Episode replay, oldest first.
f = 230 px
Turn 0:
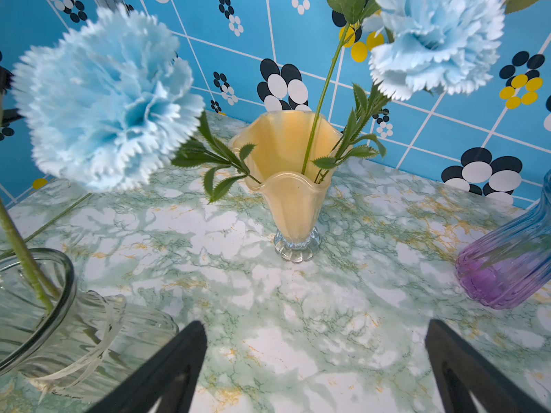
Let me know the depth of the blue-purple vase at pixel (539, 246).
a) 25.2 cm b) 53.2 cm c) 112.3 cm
a)
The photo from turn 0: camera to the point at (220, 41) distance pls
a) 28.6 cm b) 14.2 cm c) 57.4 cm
c)
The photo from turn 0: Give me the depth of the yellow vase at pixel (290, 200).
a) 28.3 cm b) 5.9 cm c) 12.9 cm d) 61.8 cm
a)
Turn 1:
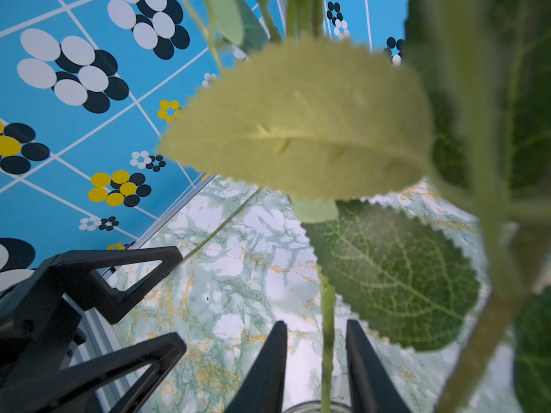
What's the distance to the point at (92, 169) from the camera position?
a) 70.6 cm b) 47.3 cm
b)
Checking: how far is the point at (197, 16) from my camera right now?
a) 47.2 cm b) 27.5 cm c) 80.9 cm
a)
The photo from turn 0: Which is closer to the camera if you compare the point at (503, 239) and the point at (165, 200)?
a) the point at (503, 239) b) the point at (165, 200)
a)
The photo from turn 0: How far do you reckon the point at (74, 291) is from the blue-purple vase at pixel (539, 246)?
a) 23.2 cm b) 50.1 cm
b)
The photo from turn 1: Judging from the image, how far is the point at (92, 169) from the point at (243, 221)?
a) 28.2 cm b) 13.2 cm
a)
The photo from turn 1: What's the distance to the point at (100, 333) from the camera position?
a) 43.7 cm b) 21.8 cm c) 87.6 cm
a)
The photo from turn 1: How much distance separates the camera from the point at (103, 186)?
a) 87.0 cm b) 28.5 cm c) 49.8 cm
c)
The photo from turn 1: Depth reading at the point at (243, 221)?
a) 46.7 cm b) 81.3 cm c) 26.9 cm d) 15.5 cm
a)
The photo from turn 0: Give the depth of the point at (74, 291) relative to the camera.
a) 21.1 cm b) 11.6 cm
a)
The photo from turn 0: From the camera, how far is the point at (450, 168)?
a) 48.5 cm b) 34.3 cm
a)
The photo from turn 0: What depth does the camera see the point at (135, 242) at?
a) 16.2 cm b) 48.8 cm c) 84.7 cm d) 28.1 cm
b)
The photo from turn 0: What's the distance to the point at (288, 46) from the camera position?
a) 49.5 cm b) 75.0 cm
a)
